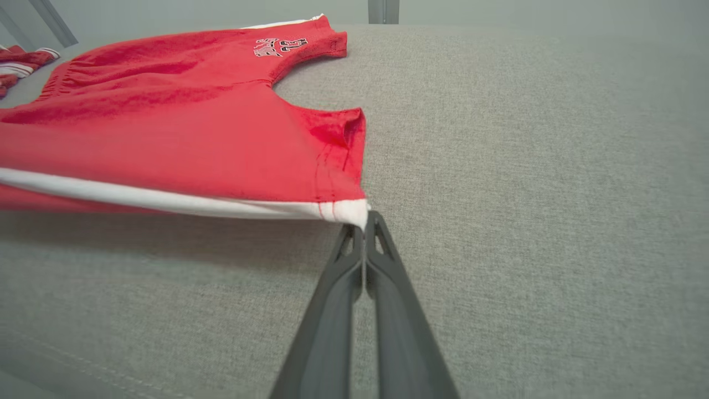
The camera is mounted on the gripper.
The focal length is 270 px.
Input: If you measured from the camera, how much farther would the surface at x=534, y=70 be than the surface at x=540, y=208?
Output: Depth difference is 99 mm.
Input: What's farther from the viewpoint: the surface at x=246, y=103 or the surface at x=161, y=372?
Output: The surface at x=246, y=103 is further.
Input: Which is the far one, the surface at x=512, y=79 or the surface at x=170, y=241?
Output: The surface at x=512, y=79 is more distant.
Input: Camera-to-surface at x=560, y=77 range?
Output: 252 mm.
